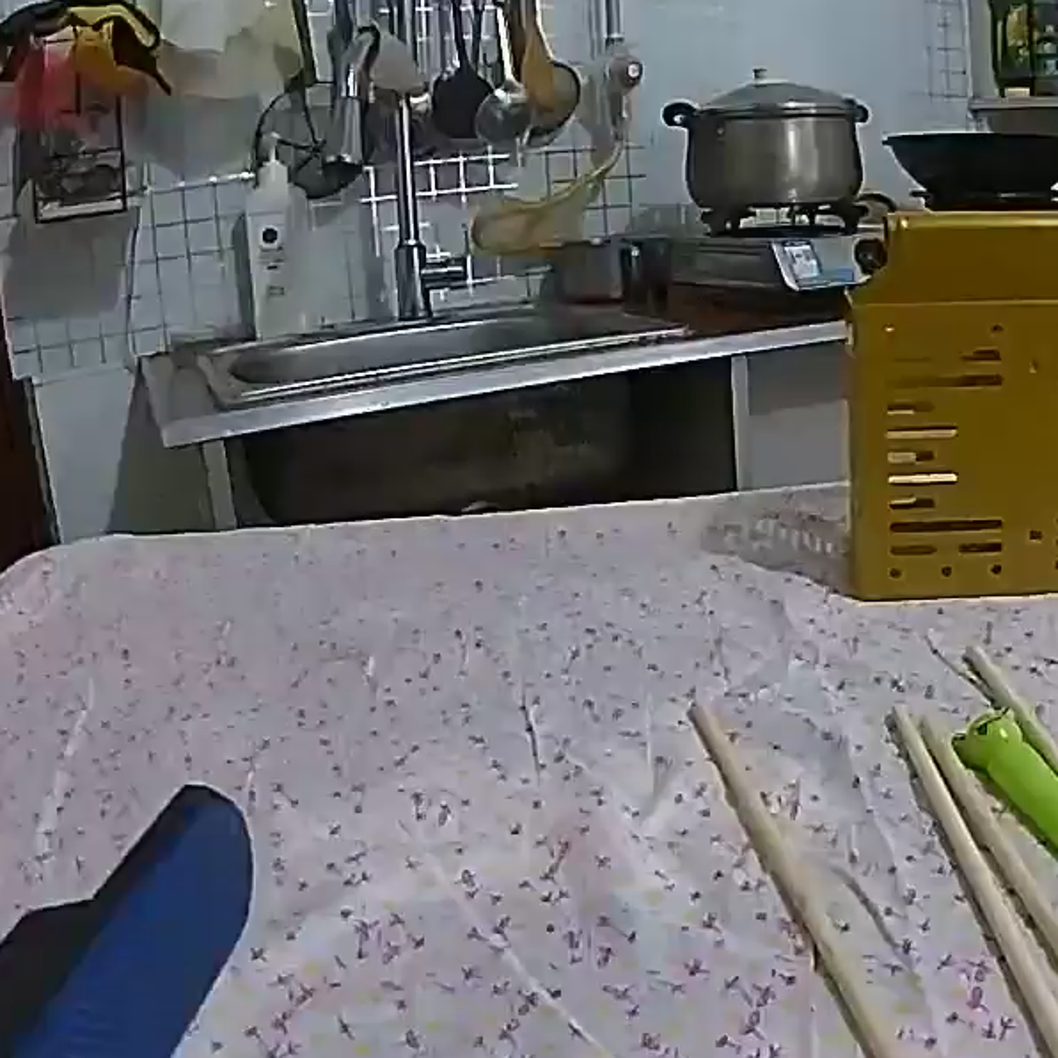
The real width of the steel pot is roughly 23.6 cm.
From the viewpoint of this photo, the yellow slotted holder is 46.0 cm away.
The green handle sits 31.2 cm from the camera.
